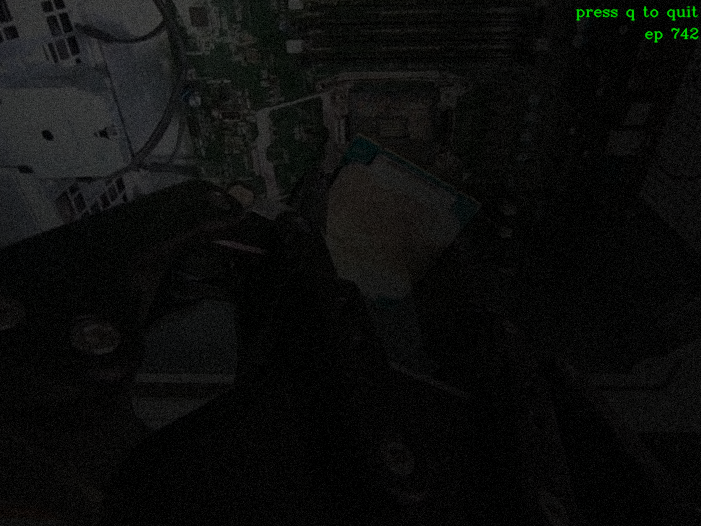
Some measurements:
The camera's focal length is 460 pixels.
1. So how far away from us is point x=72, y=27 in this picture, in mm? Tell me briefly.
287 millimetres.
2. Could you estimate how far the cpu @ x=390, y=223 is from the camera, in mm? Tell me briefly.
Around 142 millimetres.
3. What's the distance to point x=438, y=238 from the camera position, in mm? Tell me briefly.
That's 144 millimetres.
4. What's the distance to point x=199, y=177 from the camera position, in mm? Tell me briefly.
Around 344 millimetres.
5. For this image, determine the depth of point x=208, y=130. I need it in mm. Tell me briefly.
I'd estimate 322 millimetres.
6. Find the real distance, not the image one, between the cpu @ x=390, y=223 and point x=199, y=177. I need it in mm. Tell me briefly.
I'd say 244 millimetres.
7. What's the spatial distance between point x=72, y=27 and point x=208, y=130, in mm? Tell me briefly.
Best guess: 102 millimetres.
